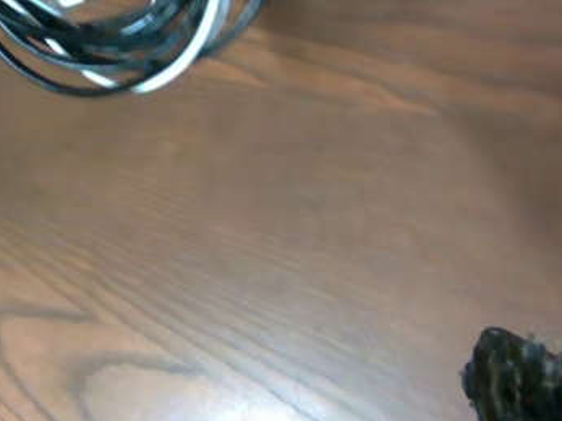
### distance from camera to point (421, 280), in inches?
About 11.2 inches

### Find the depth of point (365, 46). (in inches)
About 12.7 inches

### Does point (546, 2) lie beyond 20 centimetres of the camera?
Yes

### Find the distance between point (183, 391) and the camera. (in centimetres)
About 31.2 centimetres

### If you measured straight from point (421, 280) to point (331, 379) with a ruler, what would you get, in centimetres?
About 7.0 centimetres

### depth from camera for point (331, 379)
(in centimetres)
About 28.7 centimetres

